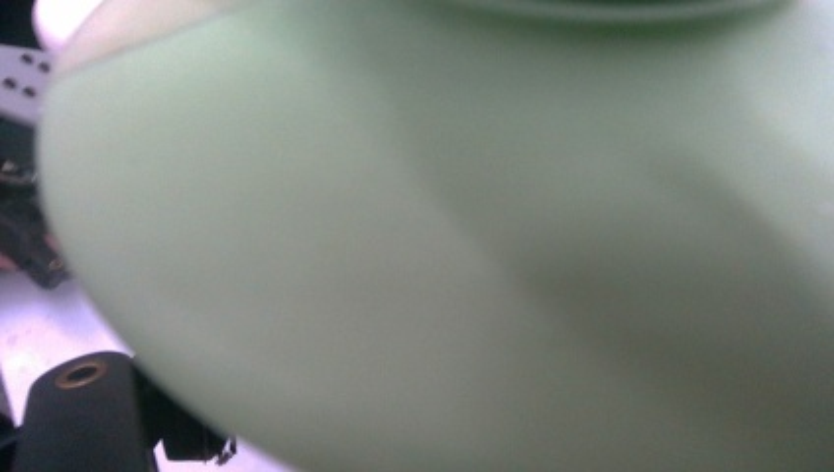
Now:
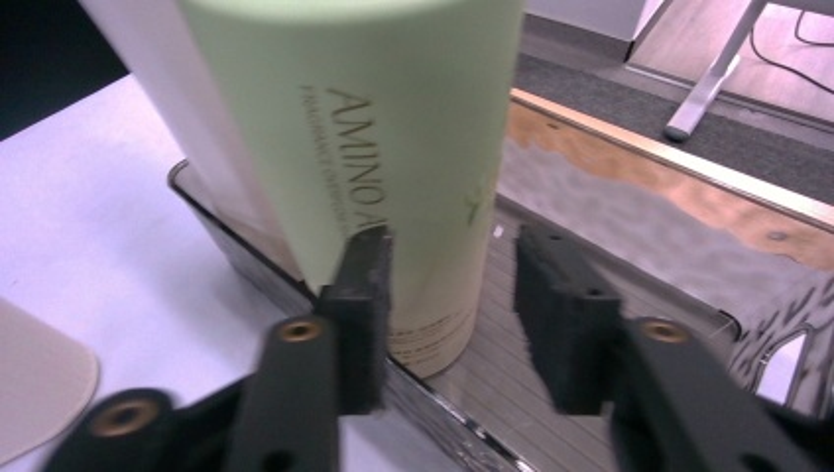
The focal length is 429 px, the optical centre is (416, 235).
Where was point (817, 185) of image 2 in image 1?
out of view
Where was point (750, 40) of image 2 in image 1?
out of view
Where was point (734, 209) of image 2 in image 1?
out of view
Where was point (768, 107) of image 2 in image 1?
out of view
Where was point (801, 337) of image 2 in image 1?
out of view
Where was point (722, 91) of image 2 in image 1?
out of view
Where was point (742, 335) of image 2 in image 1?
out of view
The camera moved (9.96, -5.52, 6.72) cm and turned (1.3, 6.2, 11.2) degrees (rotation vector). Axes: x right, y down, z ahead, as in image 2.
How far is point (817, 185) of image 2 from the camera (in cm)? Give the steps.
Same point in image 1: out of view, so can't triangulate
Depth ≈ 109.5 cm
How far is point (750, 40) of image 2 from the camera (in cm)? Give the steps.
Same point in image 1: out of view, so can't triangulate
Depth ≈ 148.7 cm
